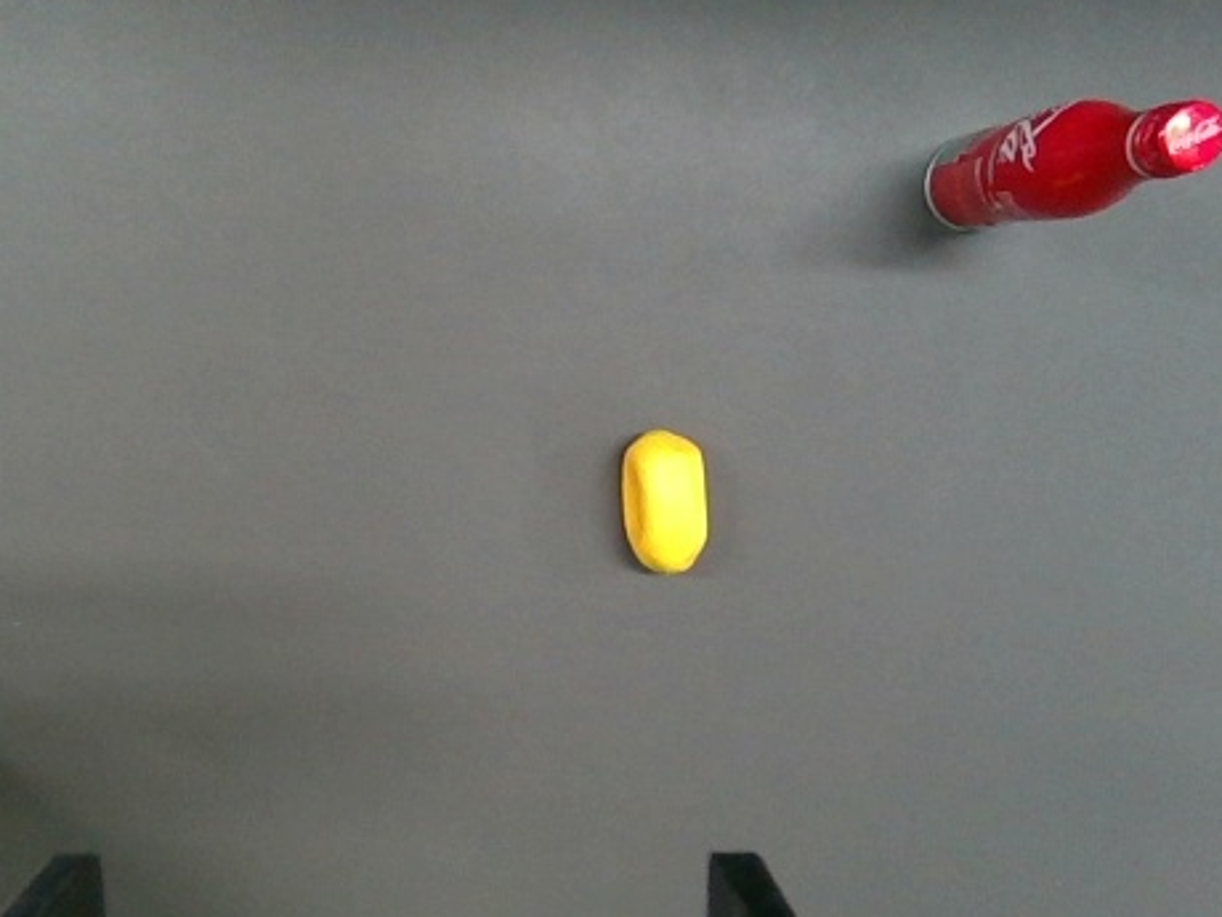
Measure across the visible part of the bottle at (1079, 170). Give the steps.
Real span ≈ 5.0 cm
Opposite edges: (1063, 105), (1090, 213)
Span in the image = √((1090 − 1063)² + (213 − 105)²) = 111 px
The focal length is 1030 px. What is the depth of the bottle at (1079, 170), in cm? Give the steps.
Distance = focal length × real span ÷ span in the image = 1030 × 5.0 ÷ 111 = 46.4 cm
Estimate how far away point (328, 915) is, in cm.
67.5
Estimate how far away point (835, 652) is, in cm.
63.4
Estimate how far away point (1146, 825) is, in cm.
66.1
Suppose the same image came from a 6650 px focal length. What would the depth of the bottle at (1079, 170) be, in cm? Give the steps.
Distance = focal length × real span ÷ span in the image = 6650 × 5.0 ÷ 111 = 299.5 cm
